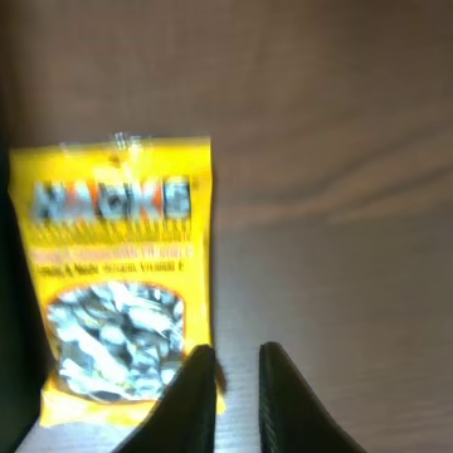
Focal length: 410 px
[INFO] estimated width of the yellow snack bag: 97 mm
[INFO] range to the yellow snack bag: 230 mm
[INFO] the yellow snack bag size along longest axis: 168 mm
